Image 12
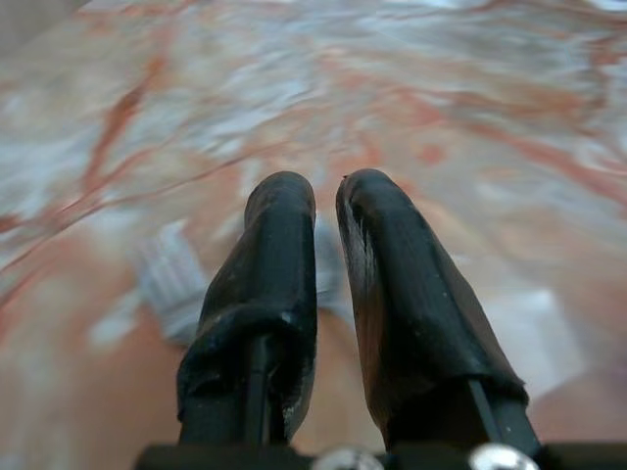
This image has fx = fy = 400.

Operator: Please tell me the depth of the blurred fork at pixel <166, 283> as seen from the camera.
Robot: Roughly 0.177 m.
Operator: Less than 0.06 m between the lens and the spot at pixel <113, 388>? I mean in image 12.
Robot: No.
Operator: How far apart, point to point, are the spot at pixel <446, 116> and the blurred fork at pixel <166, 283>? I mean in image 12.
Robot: Roughly 0.233 m.
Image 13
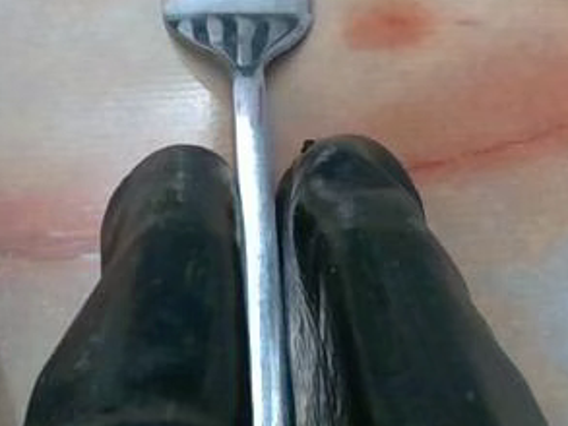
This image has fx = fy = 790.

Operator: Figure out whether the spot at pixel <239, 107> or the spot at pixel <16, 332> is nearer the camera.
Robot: The spot at pixel <16, 332>.
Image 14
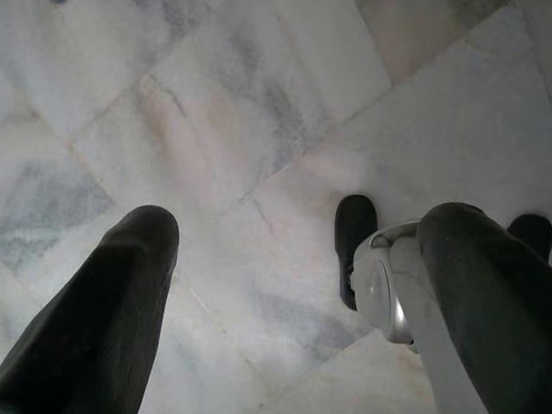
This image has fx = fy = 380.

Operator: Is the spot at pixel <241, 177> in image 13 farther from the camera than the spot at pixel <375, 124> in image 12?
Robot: No.
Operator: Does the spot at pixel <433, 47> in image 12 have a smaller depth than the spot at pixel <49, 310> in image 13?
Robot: No.
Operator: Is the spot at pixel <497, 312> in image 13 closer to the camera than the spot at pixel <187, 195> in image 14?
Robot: Yes.
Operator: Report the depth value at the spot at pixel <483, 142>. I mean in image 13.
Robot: Roughly 0.115 m.
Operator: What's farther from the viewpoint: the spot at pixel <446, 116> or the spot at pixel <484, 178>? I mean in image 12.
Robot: The spot at pixel <446, 116>.
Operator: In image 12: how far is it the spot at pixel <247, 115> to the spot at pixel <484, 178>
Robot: Roughly 0.168 m.
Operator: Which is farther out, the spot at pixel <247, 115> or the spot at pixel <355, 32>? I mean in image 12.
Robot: The spot at pixel <355, 32>.
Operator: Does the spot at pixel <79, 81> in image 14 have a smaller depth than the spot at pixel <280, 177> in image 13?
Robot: No.
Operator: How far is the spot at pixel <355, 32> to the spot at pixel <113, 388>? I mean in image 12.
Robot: Roughly 0.423 m.
